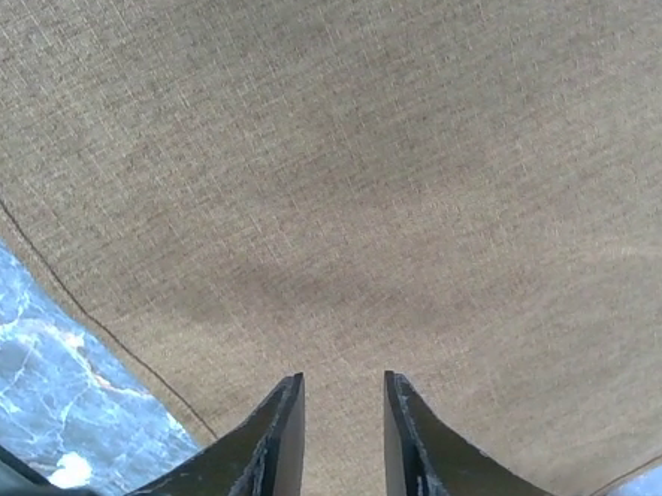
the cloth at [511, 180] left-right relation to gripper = Right.
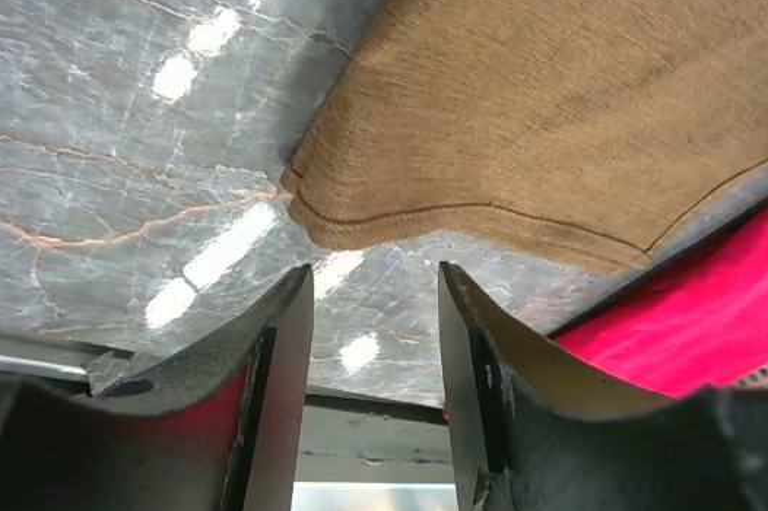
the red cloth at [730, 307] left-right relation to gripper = Right.
